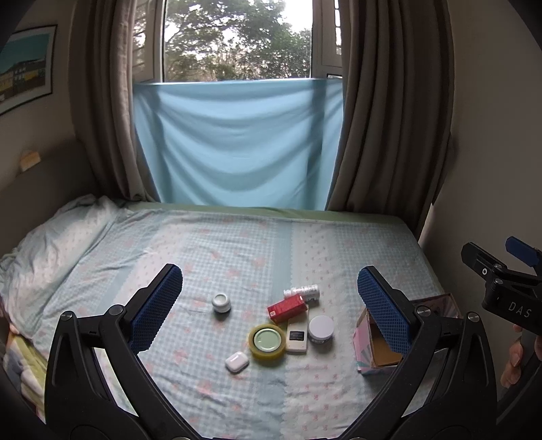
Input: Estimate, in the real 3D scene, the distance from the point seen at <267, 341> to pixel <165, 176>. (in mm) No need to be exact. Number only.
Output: 1156
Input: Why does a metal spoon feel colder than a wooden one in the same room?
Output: Metal conducts heat away from your hand faster than wood does, so it feels colder even at the same temperature.
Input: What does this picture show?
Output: It shows a gripper's view of a bed with small items and an open box on it, beside a curtained window.
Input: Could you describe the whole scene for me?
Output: A bed with a pale patterned cover stands in front of a window with dark curtains and a light blue cloth across its lower part. Several small objects, including a red one and some white ones, are spread out on the bed, with an open cardboard box to the right. Black gripper fingers with blue pads reach in from the bottom, and trees can be seen through the top of the window.
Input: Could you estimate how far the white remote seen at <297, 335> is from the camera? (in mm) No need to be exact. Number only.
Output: 479
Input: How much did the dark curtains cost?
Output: I can't tell the price of the curtains from a photo.
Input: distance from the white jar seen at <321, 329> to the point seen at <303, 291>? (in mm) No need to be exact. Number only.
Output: 136
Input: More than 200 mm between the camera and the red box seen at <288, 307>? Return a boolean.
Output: True
